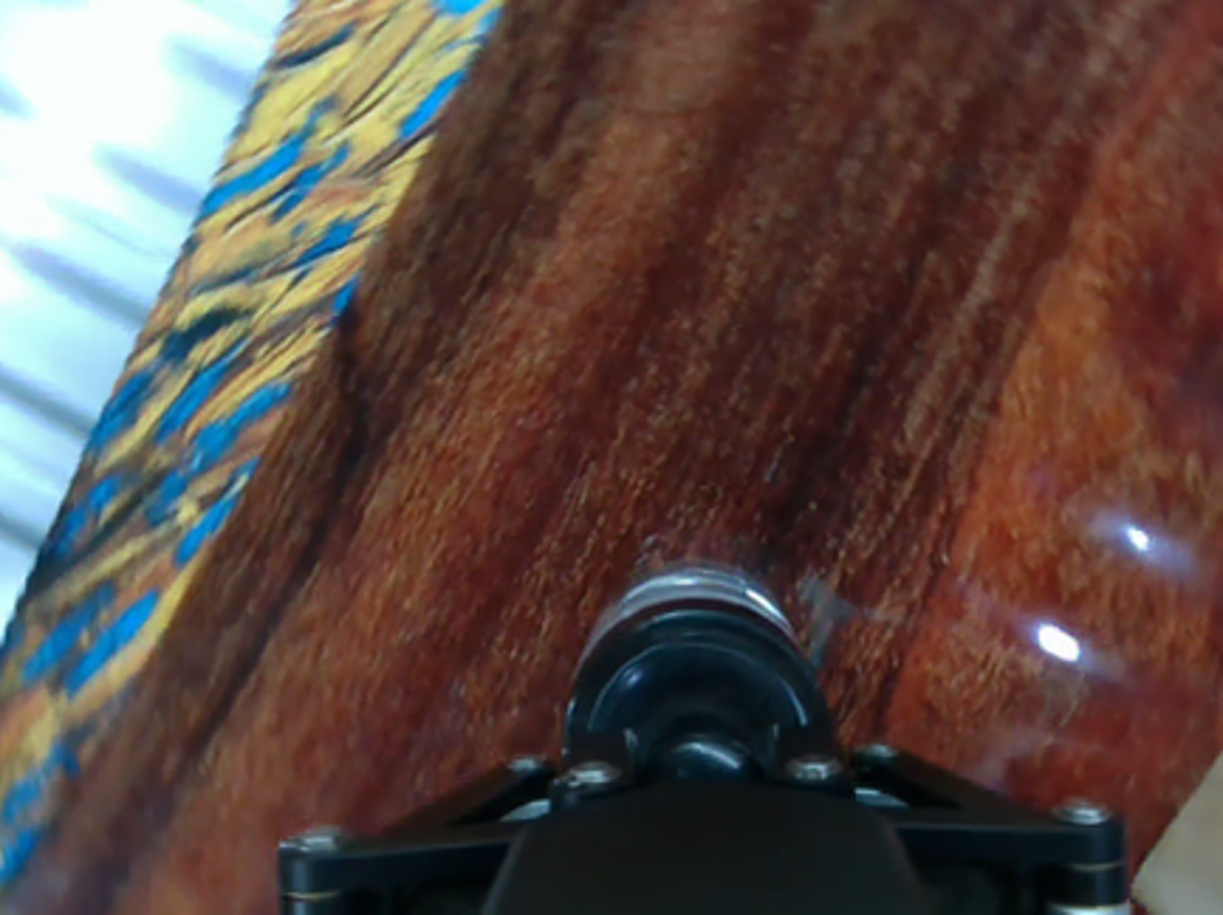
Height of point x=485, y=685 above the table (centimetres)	0.0
